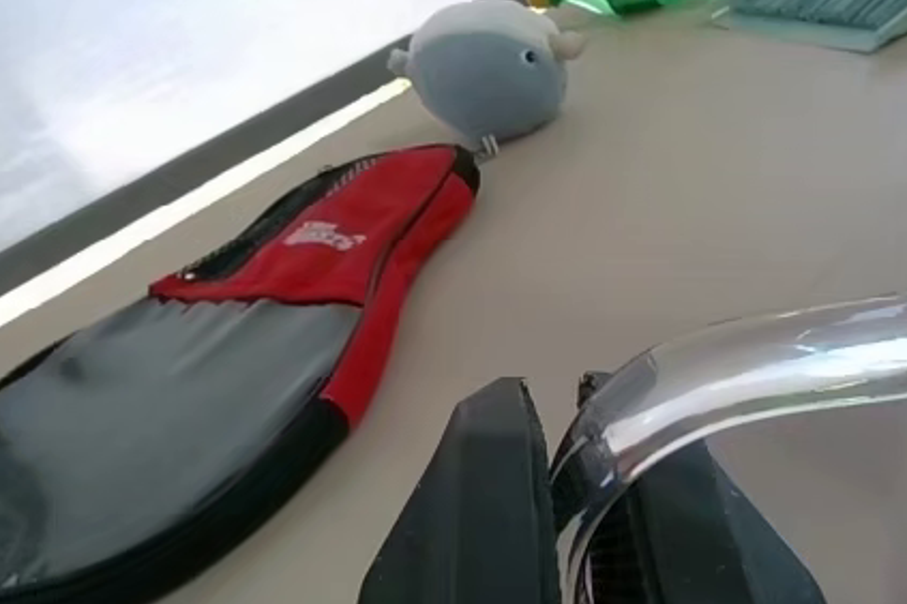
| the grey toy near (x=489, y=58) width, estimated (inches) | 3.1 |
